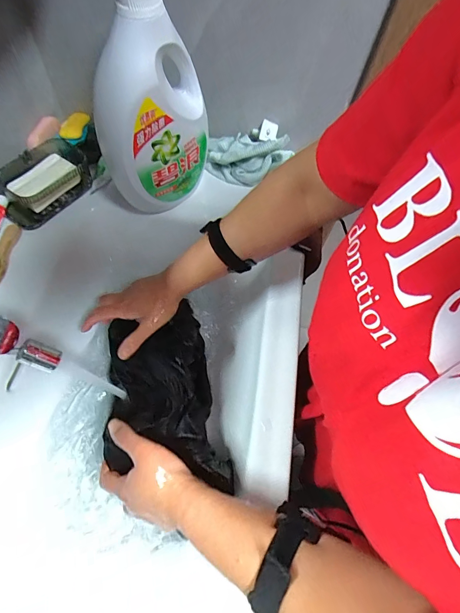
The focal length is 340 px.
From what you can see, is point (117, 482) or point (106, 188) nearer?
point (117, 482)

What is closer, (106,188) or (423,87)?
(423,87)

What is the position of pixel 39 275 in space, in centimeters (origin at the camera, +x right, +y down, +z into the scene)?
(-30.0, -5.1, 53.0)

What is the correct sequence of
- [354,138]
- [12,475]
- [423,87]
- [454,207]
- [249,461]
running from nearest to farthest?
[454,207]
[423,87]
[354,138]
[249,461]
[12,475]

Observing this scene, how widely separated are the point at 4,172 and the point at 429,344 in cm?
60.5

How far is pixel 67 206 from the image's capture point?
571 mm

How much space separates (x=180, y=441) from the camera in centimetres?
44.6

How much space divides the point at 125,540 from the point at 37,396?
23.1 centimetres

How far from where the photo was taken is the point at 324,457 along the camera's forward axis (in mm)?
463

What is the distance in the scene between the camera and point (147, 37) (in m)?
0.365

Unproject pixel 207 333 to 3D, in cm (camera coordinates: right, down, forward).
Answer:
(-3.9, 4.6, 60.6)

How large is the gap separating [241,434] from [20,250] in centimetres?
42.1

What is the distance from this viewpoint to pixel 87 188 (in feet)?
1.911

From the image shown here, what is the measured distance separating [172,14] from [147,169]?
0.198 m

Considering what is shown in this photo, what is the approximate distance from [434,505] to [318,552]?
0.149m

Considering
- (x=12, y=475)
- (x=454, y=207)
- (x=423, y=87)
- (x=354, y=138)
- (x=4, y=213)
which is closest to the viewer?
(x=454, y=207)

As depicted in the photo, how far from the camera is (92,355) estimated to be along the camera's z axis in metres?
0.578

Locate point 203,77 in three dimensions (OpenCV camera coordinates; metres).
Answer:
(-0.047, -0.408, 0.585)

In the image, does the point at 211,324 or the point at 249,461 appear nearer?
the point at 249,461

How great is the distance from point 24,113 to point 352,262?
2.623 ft

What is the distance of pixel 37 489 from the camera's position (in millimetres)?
488

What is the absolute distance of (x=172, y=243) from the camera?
63.1cm

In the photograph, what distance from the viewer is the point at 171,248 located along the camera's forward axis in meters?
0.635
